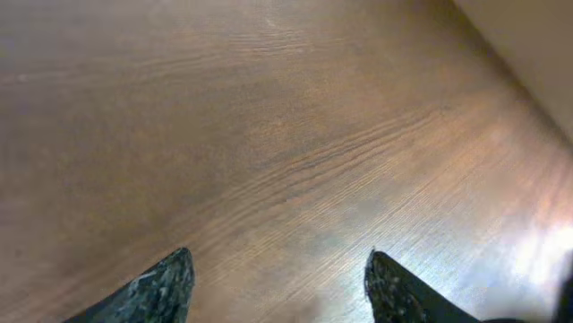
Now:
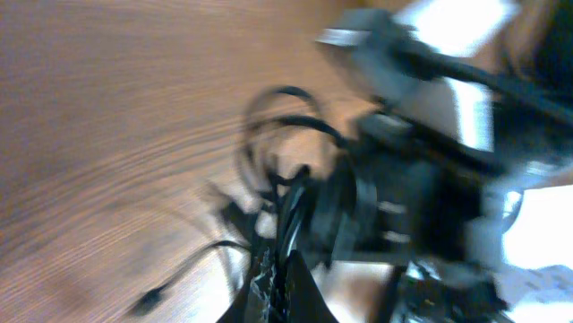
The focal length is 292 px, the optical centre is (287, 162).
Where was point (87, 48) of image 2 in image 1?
[203, 103]
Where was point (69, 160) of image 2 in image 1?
[197, 195]
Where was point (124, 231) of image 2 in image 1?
[245, 256]
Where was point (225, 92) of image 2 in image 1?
[318, 121]
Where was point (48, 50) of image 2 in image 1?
[178, 110]
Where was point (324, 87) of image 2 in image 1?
[419, 100]
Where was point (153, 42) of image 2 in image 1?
[252, 89]
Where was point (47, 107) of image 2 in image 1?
[180, 154]
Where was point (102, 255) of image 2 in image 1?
[228, 277]
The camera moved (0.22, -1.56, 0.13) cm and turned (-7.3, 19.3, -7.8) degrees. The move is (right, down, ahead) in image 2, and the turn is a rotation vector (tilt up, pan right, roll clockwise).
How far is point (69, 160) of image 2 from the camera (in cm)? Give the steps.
In image 1: (197, 195)
Lens distortion: small
With the camera's turn undone = (197, 195) rotated by (7.3, -19.3, 7.8) degrees = (70, 138)
Parallax in y = 138 − 160 = -22 px
Pixels from centre = 138 − 162 = -24 px
Depth = (focal length × move down − pixels from centre × move ahead) / parallax = (292 × (-1.56) − (-24) × 0.13) / (-22) = (-455.52 − (-3.12)) / (-22) = -452.4 / (-22) = 20.6 cm
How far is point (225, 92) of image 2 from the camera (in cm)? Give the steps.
In image 1: (318, 121)
Lens distortion: small
With the camera's turn undone = (318, 121) rotated by (7.3, -19.3, 7.8) degrees = (226, 79)
Parallax in y = 79 − 92 = -13 px
Pixels from centre = 79 − 162 = -83 px
Depth = (focal length × move down − pixels from centre × move ahead) / parallax = (292 × (-1.56) − (-83) × 0.13) / (-13) = (-455.52 − (-10.79)) / (-13) = -444.73 / (-13) = 34.2 cm
